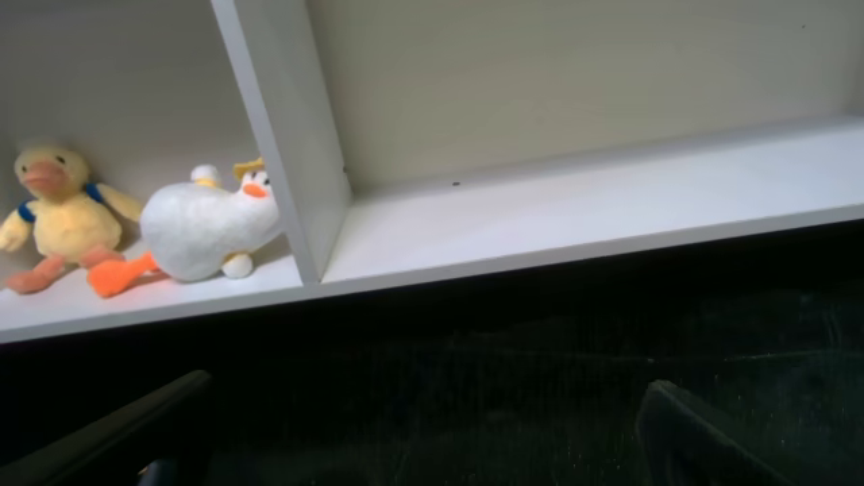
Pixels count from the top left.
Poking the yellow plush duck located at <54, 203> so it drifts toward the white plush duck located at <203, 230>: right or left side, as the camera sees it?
left

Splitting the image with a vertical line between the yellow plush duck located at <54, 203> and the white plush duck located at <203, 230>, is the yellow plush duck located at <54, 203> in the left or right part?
left

